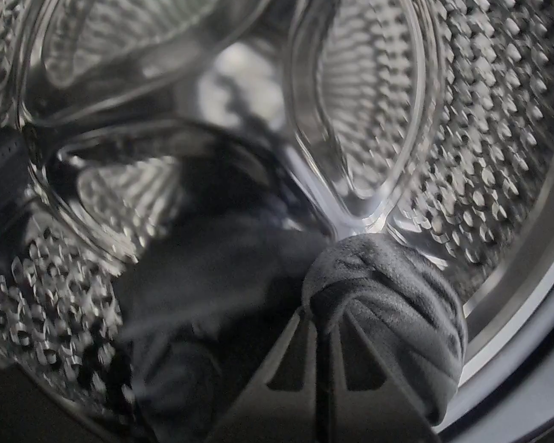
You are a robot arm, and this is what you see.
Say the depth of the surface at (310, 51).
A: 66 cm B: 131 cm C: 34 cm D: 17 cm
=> D: 17 cm
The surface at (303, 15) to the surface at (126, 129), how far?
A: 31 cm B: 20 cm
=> B: 20 cm
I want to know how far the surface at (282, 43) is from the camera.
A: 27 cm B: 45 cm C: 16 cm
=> C: 16 cm
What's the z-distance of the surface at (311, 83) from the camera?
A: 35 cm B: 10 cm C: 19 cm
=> C: 19 cm
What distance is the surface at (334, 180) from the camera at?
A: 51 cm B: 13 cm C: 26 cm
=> C: 26 cm
